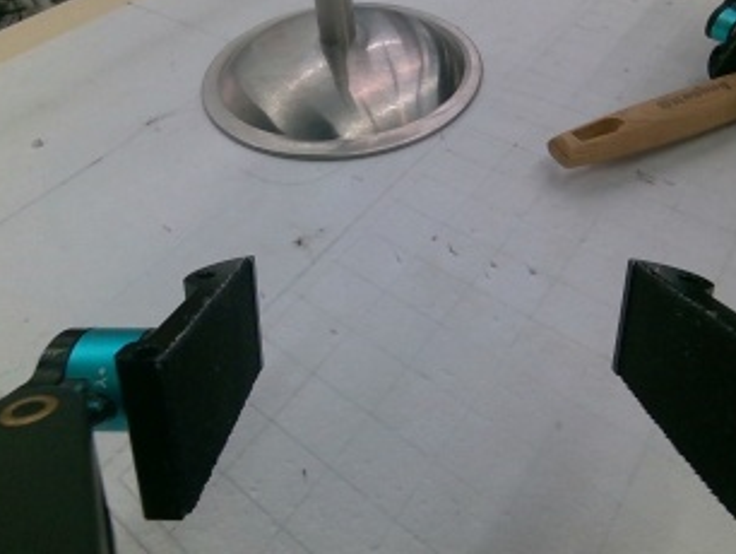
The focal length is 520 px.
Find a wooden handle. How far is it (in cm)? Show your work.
Position in the image: (703, 107)
Edges: (659, 96), (674, 140)
Size in pixels = √((674 − 659)² + (140 − 96)²) = 46 px
True size ≈ 2.0 cm
Depth = focal length × true size ÷ size in pixels = 520 × 2.0 ÷ 46 = 22.6 cm
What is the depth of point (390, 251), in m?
0.20
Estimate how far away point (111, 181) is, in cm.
23.5
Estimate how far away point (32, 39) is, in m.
0.33
